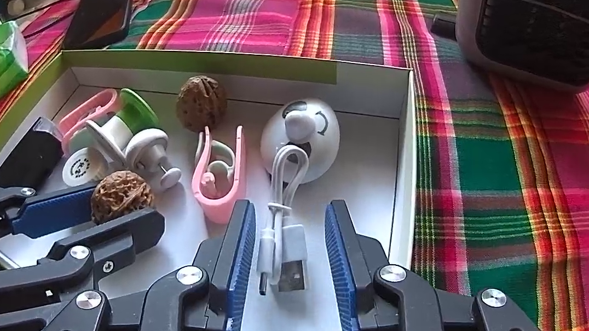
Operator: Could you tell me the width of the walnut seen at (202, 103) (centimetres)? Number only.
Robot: 2.6
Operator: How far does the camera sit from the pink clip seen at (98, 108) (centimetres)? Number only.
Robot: 18.6
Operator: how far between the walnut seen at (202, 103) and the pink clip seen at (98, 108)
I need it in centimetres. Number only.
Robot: 7.6
